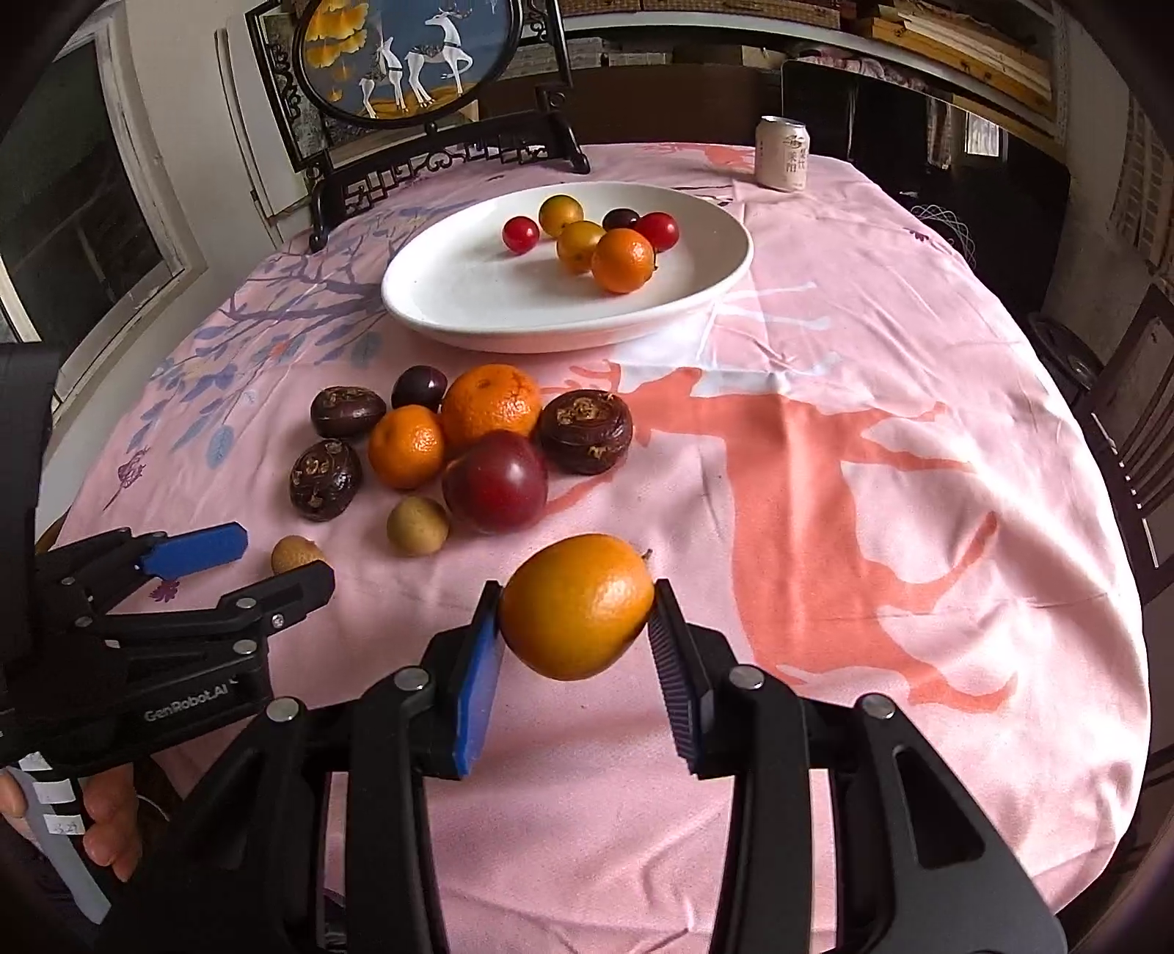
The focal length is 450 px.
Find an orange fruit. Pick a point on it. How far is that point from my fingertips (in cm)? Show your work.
Where the fingertips would meet: at (584, 604), depth: about 12.9 cm
Orange fruit: at (577, 604), depth: about 9.9 cm
Ahead = object depth - fingertip depth = 9.9 - 12.9 = -3.0 cm
Right of the fingertips: about -0.2 cm
Down from the fingertips: about -0.8 cm
Distance = sqrt(ahead^2 + right^2 + down^2) = sqrt((-3.0)^2 + (-0.2)^2 + (-0.8)^2) = 3.1 cm
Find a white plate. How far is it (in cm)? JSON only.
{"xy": [454, 282], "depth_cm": 30.3}
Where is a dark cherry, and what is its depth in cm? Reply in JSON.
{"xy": [422, 385], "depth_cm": 20.5}
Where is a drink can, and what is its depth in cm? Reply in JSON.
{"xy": [780, 140], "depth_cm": 35.8}
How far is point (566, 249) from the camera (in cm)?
26.9
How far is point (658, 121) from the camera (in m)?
0.890
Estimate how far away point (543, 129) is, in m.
0.489
